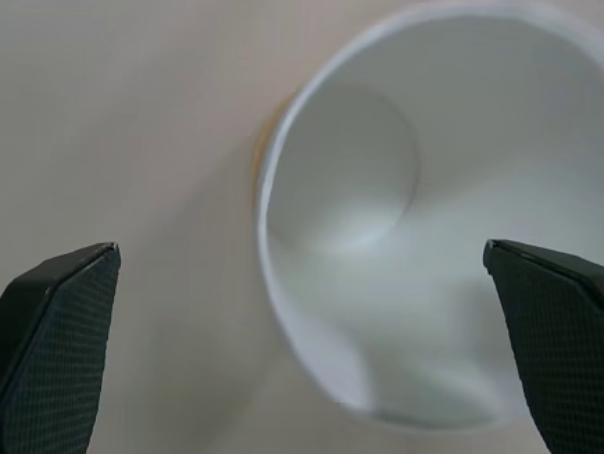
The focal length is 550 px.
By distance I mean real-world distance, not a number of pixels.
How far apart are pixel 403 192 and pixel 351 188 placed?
0.018 m

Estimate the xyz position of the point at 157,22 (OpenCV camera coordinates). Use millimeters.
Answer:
(-43, -61, 157)

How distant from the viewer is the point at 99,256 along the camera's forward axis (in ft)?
0.294

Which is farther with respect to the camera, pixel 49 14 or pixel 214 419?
pixel 214 419

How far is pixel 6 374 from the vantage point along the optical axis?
0.058 m

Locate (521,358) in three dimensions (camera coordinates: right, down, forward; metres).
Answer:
(0.036, 0.022, 0.096)

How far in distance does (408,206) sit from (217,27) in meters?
0.084

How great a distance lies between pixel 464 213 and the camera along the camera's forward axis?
6.58 inches

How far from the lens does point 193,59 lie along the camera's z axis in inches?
6.37

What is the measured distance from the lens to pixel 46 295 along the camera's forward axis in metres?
0.069

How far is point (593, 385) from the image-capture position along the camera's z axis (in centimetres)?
7.6

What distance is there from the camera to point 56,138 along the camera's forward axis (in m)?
0.156

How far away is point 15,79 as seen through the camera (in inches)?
5.88

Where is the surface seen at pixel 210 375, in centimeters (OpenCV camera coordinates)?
(-3.0, 4.8, 17.6)

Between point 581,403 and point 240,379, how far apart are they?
0.388ft

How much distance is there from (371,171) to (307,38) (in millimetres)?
47

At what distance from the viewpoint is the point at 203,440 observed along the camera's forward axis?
18.1cm

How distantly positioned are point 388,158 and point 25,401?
0.462 ft

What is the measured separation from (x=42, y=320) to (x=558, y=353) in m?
0.072
